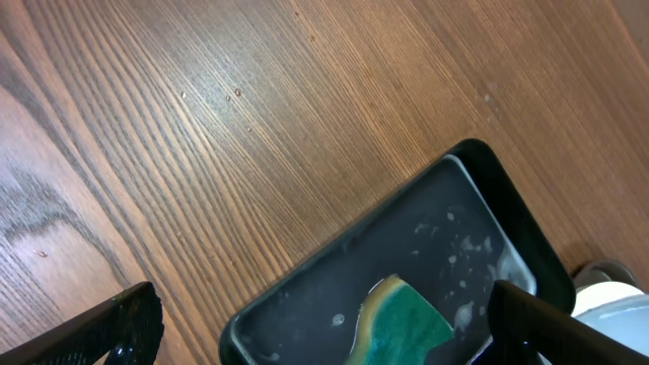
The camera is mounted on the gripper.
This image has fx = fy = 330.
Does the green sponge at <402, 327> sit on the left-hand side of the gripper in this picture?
no
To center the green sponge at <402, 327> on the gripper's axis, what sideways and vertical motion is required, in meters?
The gripper should go 0.061 m to the right and 0.144 m down.
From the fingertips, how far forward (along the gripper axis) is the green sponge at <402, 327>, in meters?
Around 0.112 m to go.
